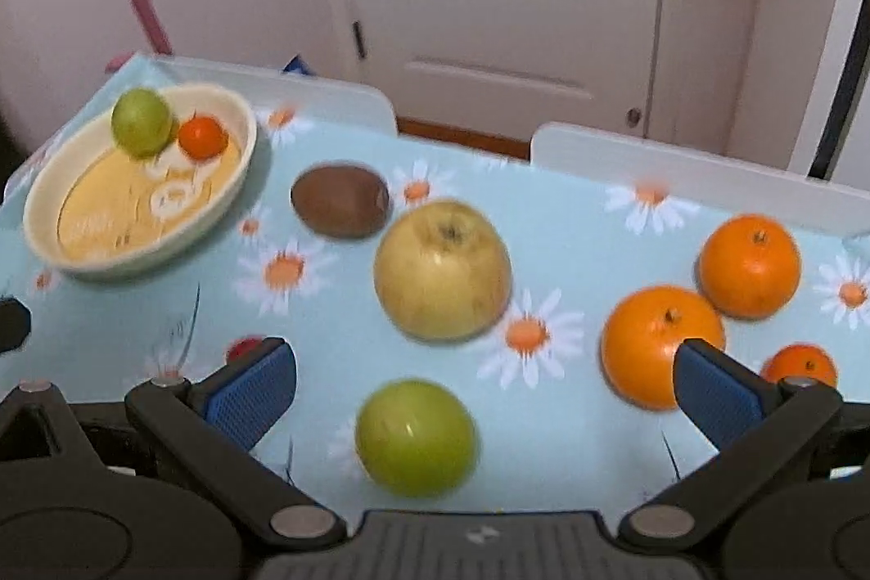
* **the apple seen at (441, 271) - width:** 0.069 metres
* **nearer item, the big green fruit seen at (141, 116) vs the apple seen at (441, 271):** the apple
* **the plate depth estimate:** 0.443 metres
